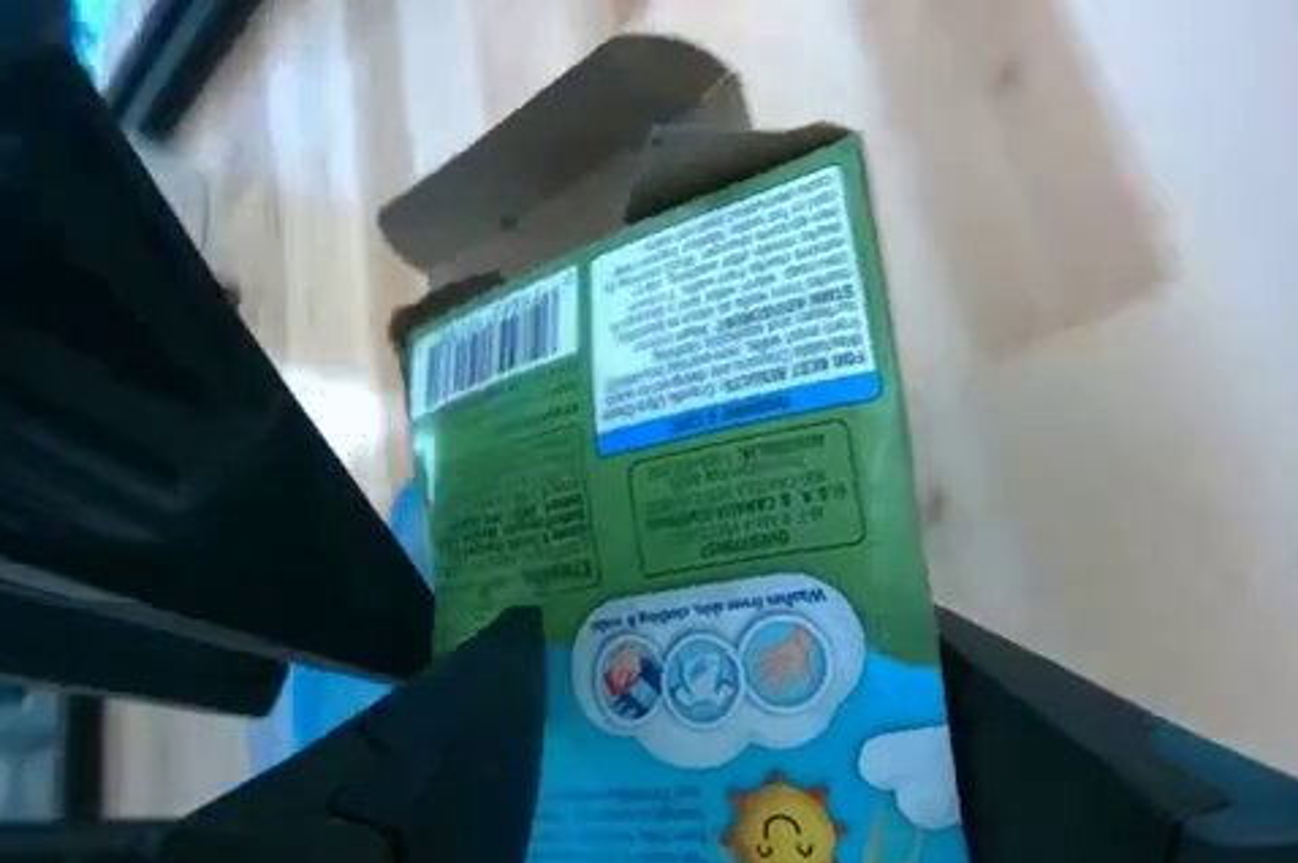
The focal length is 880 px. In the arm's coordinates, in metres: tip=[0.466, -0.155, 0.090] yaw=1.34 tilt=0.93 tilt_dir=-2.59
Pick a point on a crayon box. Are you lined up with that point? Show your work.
Crayon box: at (696, 568)
Spot straight below the gripper: (719, 650)
Error right in the picture ≈ 0.011 m (measured parallel to the ground, though from here the point appears left of the landing spot)
Error up in the picture ≈ 0.008 m
Picture right, in the arm's axes = (cos(yaw), sin(yaw)) = (cos(1.34), sin(1.34)) = (0.229, 0.973)
Picture up, in the arm's axes = (-sin(yaw), cos(yaw)) = (-0.973, 0.229)
Move = error right × picture right + error up × picture up = 0.011 × (0.229, 0.973) + 0.008 × (-0.973, 0.229) = (-0.005, 0.013) m
Target = tip + move = (0.466, -0.155) + (-0.005, 0.013) = (0.461, -0.142) m
Length of the move = √((-0.005)² + 0.013²) = 0.014 m
Lined up (within 0.02 m)? 0.014 < 0.02, so yes
